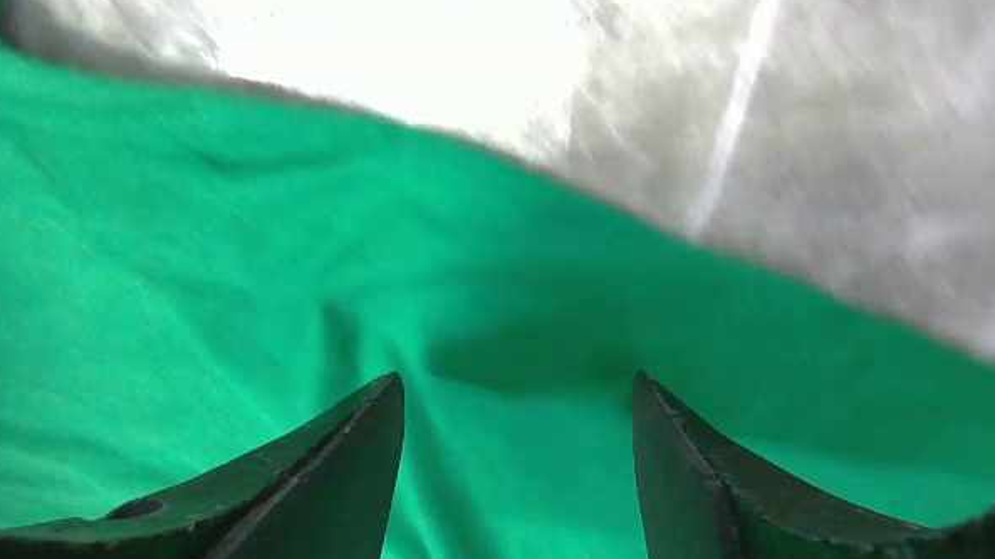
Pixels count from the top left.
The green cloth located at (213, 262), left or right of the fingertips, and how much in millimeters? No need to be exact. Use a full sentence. The left/right gap between the gripper fingers and the green cloth located at (213, 262) measures 73 mm left.
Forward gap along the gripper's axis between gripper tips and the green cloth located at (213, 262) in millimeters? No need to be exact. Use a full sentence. The axial distance from the jaws to the green cloth located at (213, 262) is 28 mm.
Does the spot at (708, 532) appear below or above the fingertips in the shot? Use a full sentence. The spot at (708, 532) appears below the fingertips in the shot.
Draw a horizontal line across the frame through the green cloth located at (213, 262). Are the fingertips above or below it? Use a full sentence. The fingertips appear below the green cloth located at (213, 262) in the frame.
